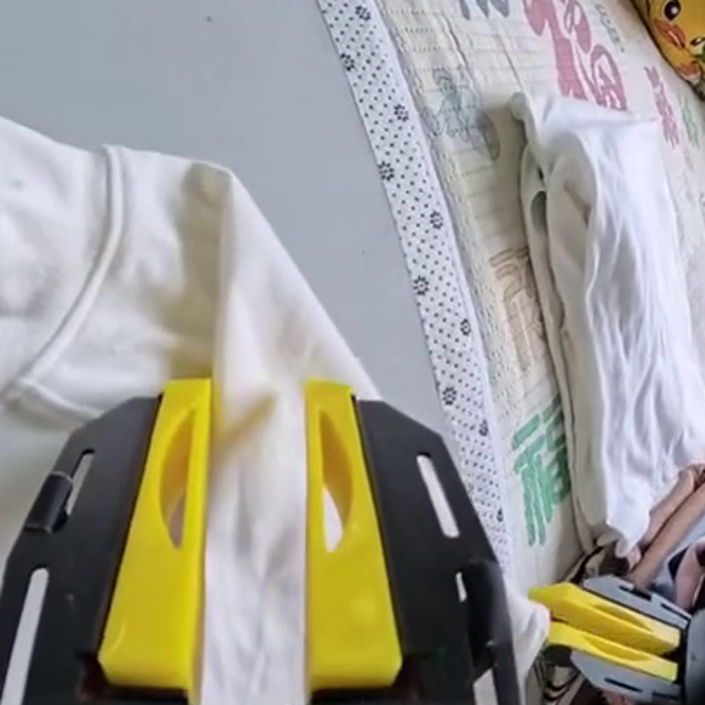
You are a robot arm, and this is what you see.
A string stretched from the point at column 278, row 120 to the point at column 99, row 678 would measure 9.0 inches.
Comparing how far the point at column 605, row 318 and the point at column 99, row 678 are from the camera, the farther is the point at column 605, row 318.
The camera is separated from the point at column 606, row 136 by 13.3 inches.
